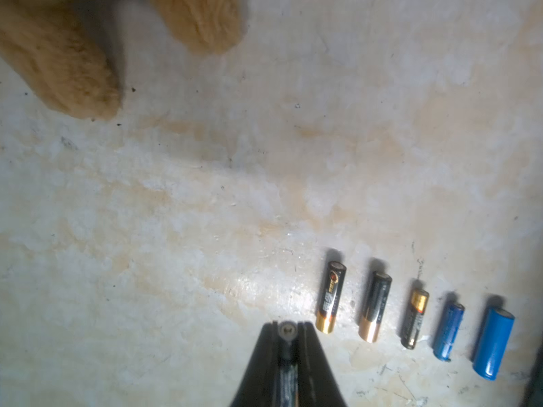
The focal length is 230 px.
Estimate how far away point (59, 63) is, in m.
0.14
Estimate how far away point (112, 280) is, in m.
0.19
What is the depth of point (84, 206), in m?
0.18
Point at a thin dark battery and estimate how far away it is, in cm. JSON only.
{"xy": [287, 373], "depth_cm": 8.1}
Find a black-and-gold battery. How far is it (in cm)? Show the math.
Location: (330, 297)
Endpoints: (322, 332), (337, 261)
Apparent size = √((337 − 322)² + (332 − 261)²) = 73 px
Physical size ≈ 5.1 cm
Distance from the camera = focal length × physical size / apparent size = 230 × 5.1 / 73 = 16.1 cm
